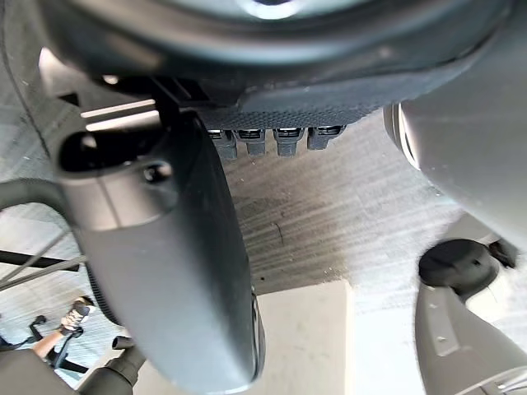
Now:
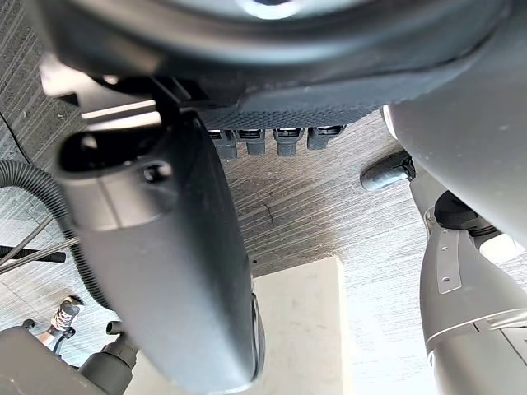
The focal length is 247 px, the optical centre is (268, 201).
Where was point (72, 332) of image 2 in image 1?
[81, 331]
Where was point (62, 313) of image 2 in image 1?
[73, 312]
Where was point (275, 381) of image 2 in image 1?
out of view
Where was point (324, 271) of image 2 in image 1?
[332, 296]
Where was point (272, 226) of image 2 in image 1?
[282, 245]
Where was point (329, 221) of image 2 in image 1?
[340, 245]
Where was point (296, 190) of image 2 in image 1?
[308, 212]
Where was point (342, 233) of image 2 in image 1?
[353, 257]
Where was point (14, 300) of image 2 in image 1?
[29, 296]
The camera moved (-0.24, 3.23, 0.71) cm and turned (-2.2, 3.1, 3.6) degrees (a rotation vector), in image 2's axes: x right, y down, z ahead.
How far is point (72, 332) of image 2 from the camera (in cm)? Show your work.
Match in image 1: (81, 331)
Lens distortion: small
With the camera's turn undone = (81, 331) rotated by (2.2, -3.1, -3.6) degrees = (72, 336)
Disparity in y = 336 - 332 = 4 px, too small to triangulate
Depth by eye ≈ 135.3 cm
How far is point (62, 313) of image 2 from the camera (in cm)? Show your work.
Match in image 1: (73, 312)
Lens distortion: small
With the camera's turn undone = (73, 312) rotated by (2.2, -3.1, -3.6) degrees = (62, 318)
Disparity in y = 318 - 313 = 5 px, too small to triangulate
Depth by eye ≈ 121.2 cm
